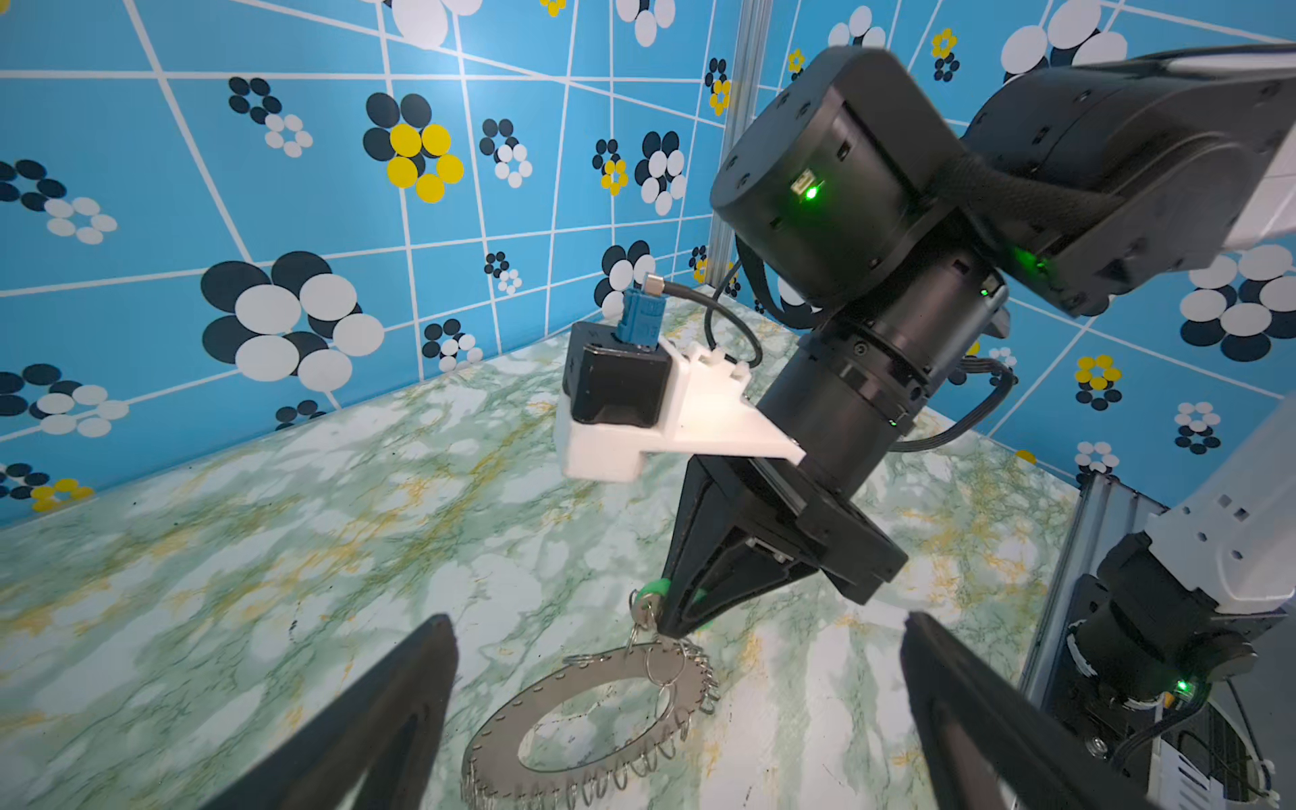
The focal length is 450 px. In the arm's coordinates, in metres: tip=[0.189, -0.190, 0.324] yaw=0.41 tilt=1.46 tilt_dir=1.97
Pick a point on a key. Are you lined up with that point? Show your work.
Key: pixel (640, 601)
Where the gripper would land, going straight down: below the image
Error right in the image: about -0.002 m
Error up in the image: about 0.075 m
Image right, in the arm's axes = (cos(yaw), sin(yaw)) = (cos(0.41), sin(0.41)) = (0.917, 0.399)
Image up, in the arm's axes = (-sin(yaw), cos(yaw)) = (-0.399, 0.917)
Move = error right * image right + error up * image up = -0.002 * (0.917, 0.399) + 0.075 * (-0.399, 0.917) = (-0.032, 0.068) m
New position = tip + move = (0.189, -0.190) + (-0.032, 0.068) = (0.157, -0.122) m
Length of the move = sqrt((-0.032)^2 + 0.068^2) = 0.075 m
Lined up (within 0.02 m)? 0.075 >= 0.02, so no
